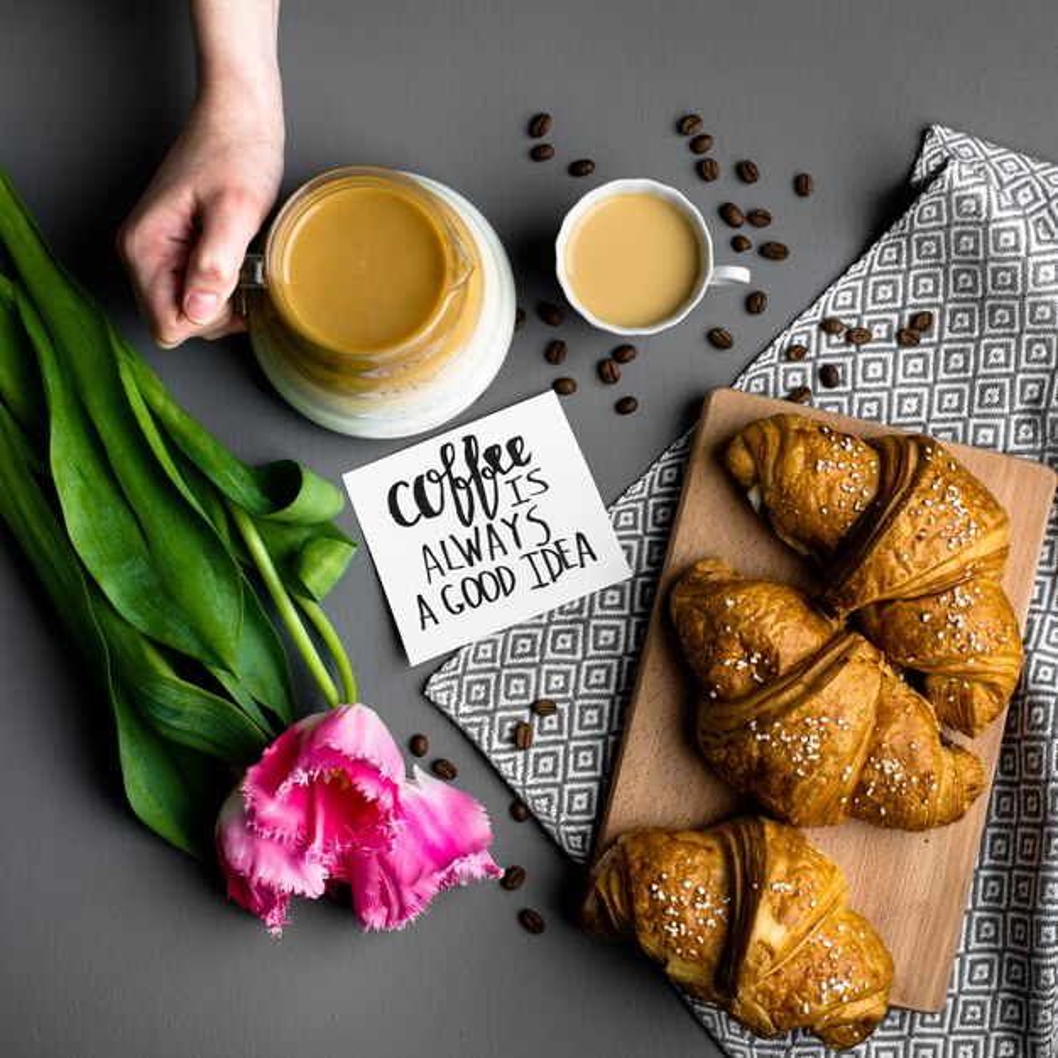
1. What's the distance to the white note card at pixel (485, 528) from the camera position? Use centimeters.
78.4 centimetres.
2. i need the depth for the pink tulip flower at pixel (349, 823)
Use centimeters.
70.6 centimetres.
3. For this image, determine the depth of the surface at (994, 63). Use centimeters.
80.8 centimetres.
